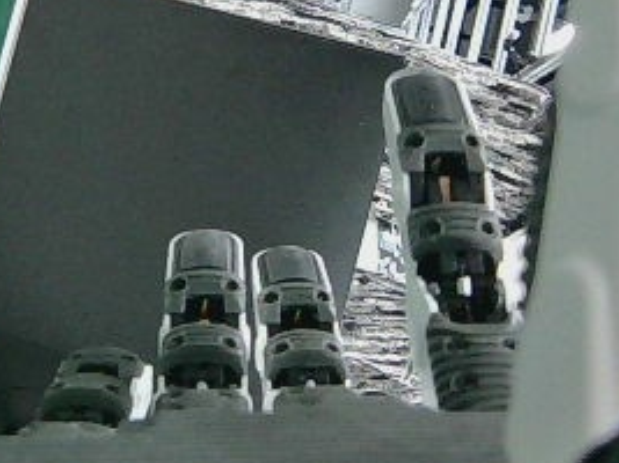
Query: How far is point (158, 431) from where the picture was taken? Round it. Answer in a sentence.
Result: The z-distance from the camera to point (158, 431) is 10 cm.
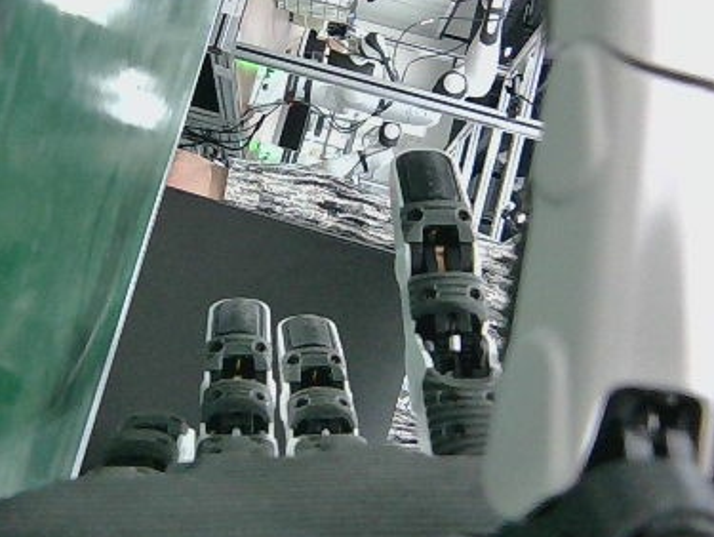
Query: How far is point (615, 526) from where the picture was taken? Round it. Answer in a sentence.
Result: The z-distance from the camera to point (615, 526) is 7 cm.
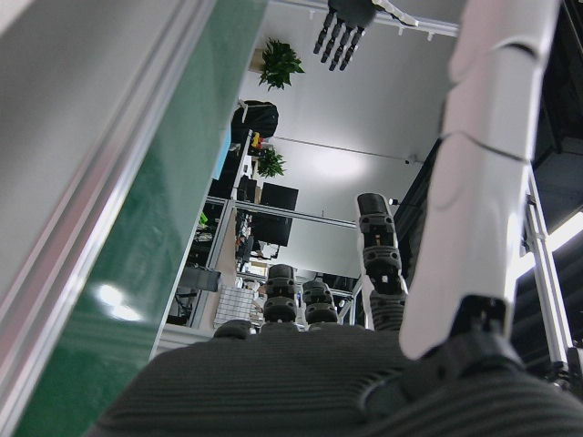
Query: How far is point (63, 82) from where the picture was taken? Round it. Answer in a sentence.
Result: The z-distance from the camera to point (63, 82) is 76 cm.
